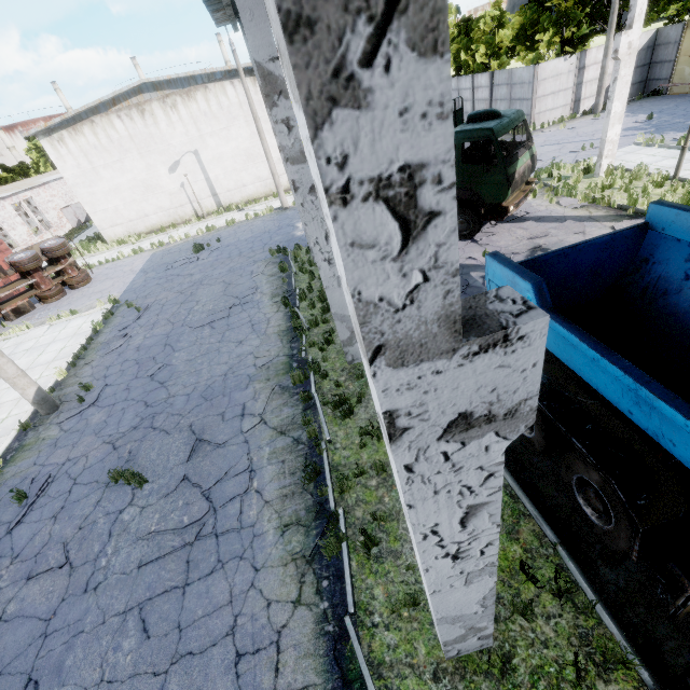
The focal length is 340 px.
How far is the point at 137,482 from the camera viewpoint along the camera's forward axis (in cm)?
742

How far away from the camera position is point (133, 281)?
750 inches

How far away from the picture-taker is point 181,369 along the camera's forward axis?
1088 centimetres

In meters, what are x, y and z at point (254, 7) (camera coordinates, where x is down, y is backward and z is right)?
(-4.91, -5.01, -1.31)

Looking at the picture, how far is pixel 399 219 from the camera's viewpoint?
3.46 feet

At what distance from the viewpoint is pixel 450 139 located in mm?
956

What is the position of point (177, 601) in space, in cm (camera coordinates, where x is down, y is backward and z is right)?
(410, -553, -269)

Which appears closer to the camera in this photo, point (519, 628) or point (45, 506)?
point (519, 628)

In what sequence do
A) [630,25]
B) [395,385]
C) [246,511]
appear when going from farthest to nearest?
[630,25] → [246,511] → [395,385]

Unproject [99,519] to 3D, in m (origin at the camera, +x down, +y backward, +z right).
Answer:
(3.60, -7.13, -5.07)

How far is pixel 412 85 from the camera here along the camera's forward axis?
2.85 ft

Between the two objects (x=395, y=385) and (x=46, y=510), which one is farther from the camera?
(x=46, y=510)

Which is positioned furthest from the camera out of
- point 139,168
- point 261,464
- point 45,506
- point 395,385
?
point 139,168

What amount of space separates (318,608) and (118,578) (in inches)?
148

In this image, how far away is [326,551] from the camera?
209 inches

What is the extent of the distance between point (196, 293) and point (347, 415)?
11.1m

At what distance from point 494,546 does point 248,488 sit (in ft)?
17.7

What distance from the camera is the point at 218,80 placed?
23422 millimetres

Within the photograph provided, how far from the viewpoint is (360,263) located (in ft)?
3.64

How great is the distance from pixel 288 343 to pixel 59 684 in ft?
25.6

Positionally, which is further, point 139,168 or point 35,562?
point 139,168

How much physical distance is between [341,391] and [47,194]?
46.3 metres

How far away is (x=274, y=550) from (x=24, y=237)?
1623 inches
